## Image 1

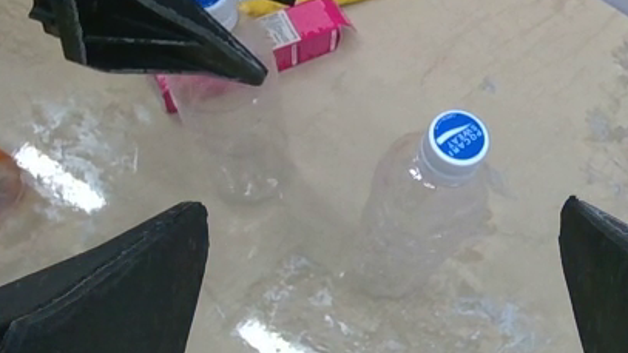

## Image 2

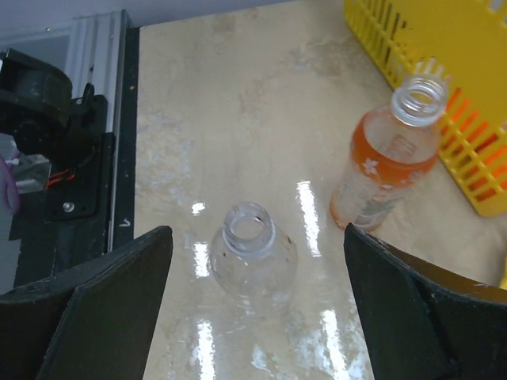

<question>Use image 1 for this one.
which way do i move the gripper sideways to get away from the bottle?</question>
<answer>left</answer>
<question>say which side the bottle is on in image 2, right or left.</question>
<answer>right</answer>
